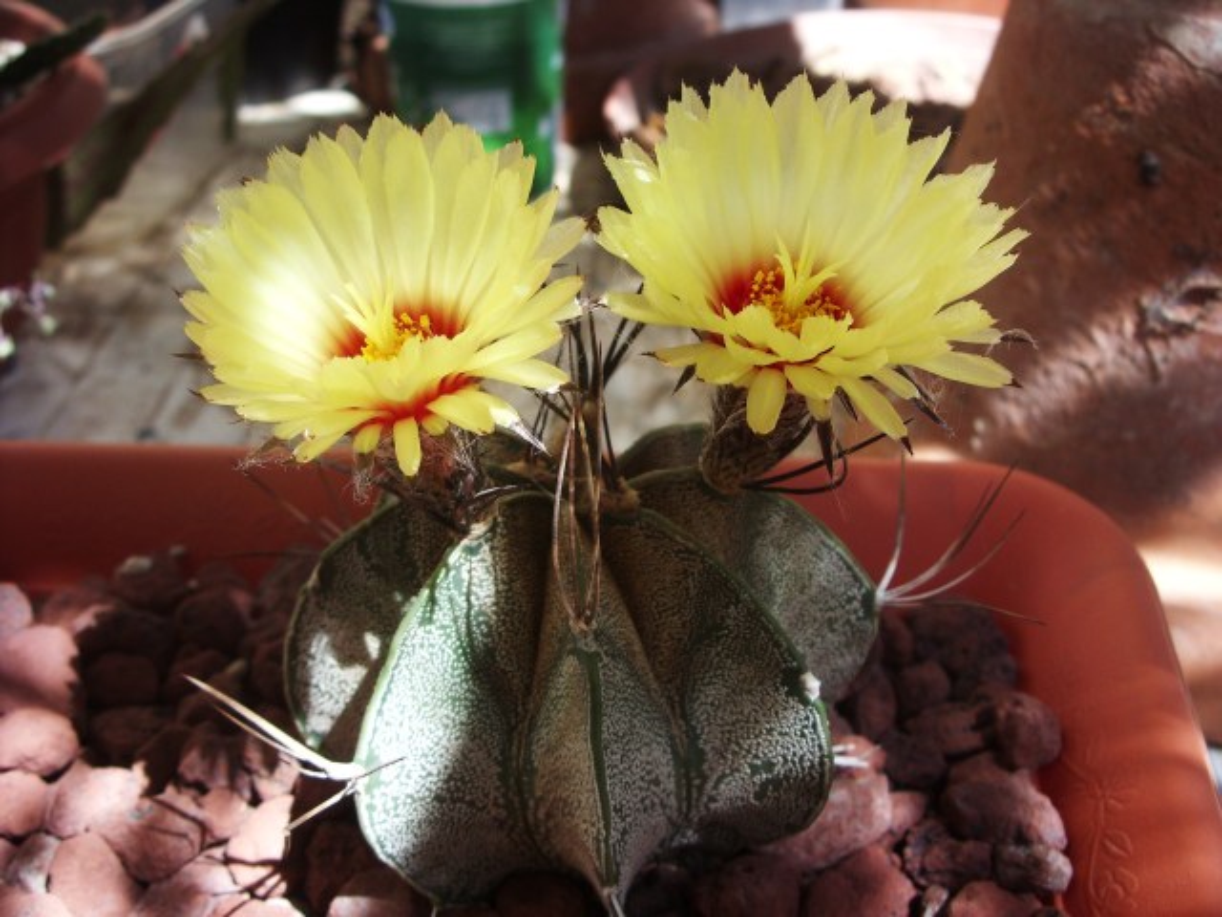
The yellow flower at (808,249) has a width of 6.1 cm.
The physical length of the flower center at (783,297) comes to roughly 1.9 cm.
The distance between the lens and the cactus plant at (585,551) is 30.5 cm.
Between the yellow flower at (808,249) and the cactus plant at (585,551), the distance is 6.3 cm.
